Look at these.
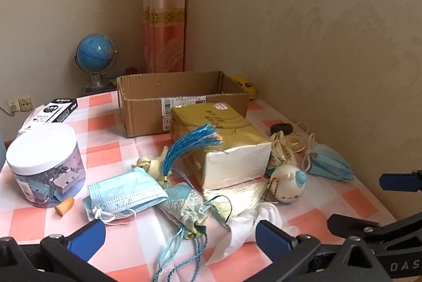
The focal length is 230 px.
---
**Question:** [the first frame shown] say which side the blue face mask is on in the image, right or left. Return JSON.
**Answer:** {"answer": "left"}

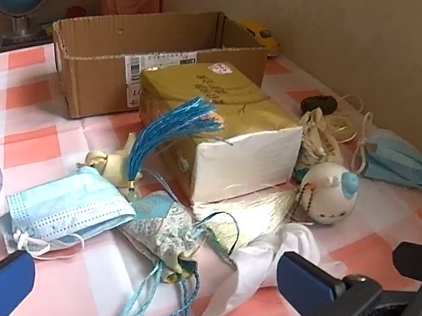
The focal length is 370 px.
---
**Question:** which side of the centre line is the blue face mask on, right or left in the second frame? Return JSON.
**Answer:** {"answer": "left"}

